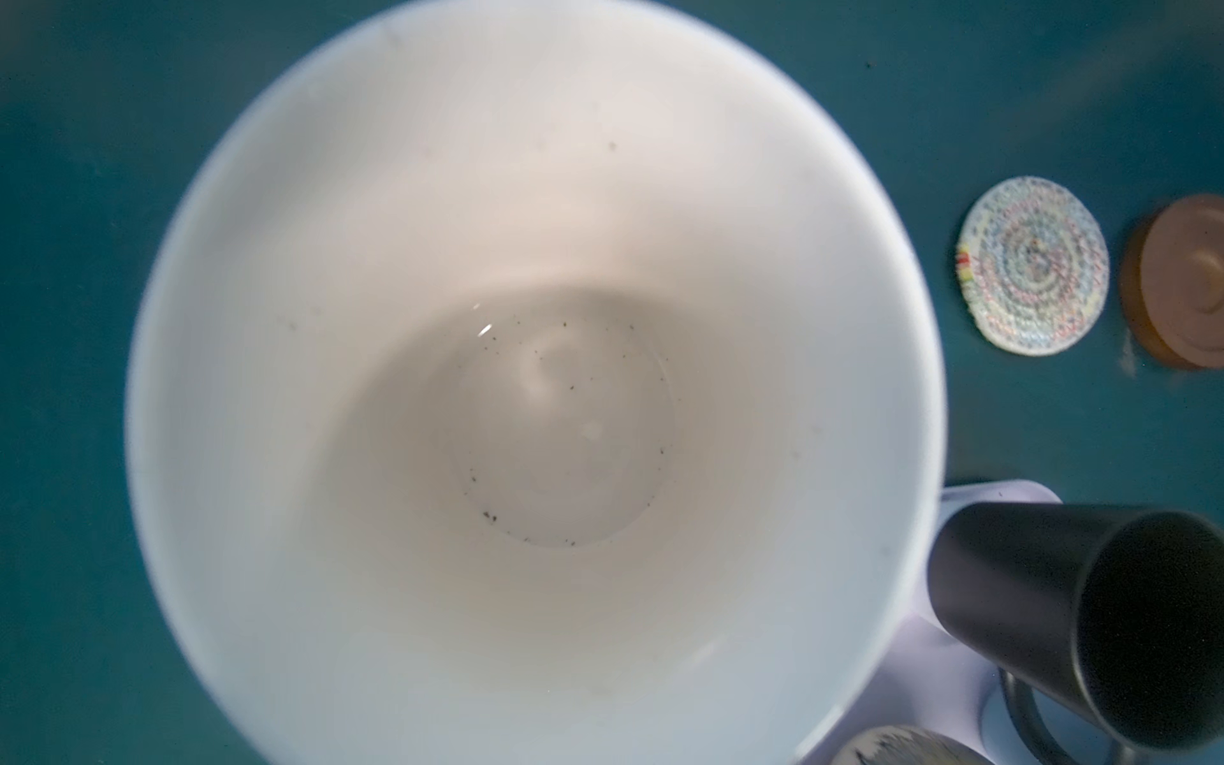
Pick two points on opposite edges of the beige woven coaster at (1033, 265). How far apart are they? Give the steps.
True span: about 10.6 cm
Edge pixels: (996, 184), (1069, 347)
Span in the image = sqrt((1069 - 996)^2 + (347 - 184)^2) = 179 px
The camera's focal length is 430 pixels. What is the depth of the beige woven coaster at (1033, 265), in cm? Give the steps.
Distance from the camera = focal length * true span / span in the image = 430 * 10.6 / 179 = 25.5 cm
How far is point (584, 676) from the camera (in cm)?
8.3
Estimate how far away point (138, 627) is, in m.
0.22
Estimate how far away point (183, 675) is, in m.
0.22
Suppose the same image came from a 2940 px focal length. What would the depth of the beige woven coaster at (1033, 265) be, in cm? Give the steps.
Distance from the camera = focal length * true span / span in the image = 2940 * 10.6 / 179 = 174.1 cm
